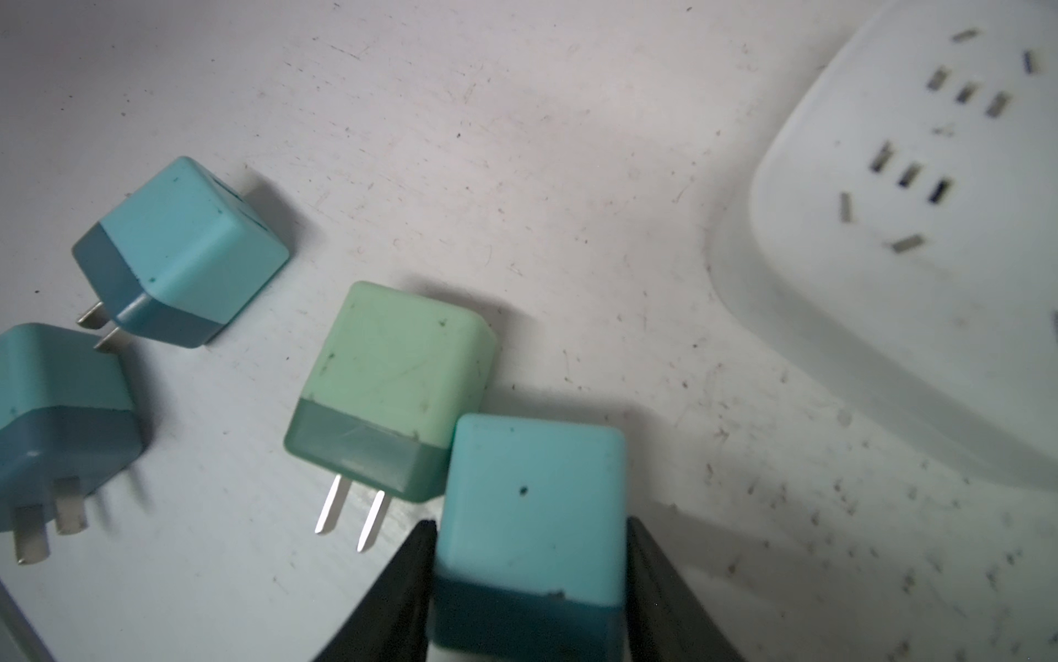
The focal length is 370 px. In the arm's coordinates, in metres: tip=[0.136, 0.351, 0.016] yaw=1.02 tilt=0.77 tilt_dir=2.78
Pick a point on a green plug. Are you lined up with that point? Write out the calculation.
Green plug: pixel (398, 375)
Going straight down, the gripper lands at: (523, 537)
Offset right in the picture ≈ -0.028 m
Offset up in the picture ≈ 0.037 m
Picture right, in the arm's axes = (cos(yaw), sin(yaw)) = (cos(1.02), sin(1.02)) = (0.523, 0.852)
Picture up, in the arm's axes = (-sin(yaw), cos(yaw)) = (-0.852, 0.523)
Move = offset right × picture right + offset up × picture up = -0.028 × (0.523, 0.852) + 0.037 × (-0.852, 0.523) = (-0.046, -0.005) m
Goal = tip + move = (0.136, 0.351) + (-0.046, -0.005) = (0.090, 0.346) m
Length of the move = √((-0.046)² + (-0.005)²) = 0.046 m
Lined up (within 0.02 m)? 0.046 ≥ 0.02, so no
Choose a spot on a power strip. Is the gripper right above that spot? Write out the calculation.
Power strip: pixel (883, 249)
Going straight down, the gripper lands at: (523, 537)
Offset right in the picture ≈ 0.083 m
Offset up in the picture ≈ 0.059 m
Picture right, in the arm's axes = (cos(yaw), sin(yaw)) = (cos(1.02), sin(1.02)) = (0.523, 0.852)
Picture up, in the arm's axes = (-sin(yaw), cos(yaw)) = (-0.852, 0.523)
Move = offset right × picture right + offset up × picture up = 0.083 × (0.523, 0.852) + 0.059 × (-0.852, 0.523) = (-0.007, 0.102) m
Goal = tip + move = (0.136, 0.351) + (-0.007, 0.102) = (0.129, 0.453) m
Length of the move = √((-0.007)² + 0.102²) = 0.102 m
Lined up (within 0.02 m)? 0.102 ≥ 0.02, so no
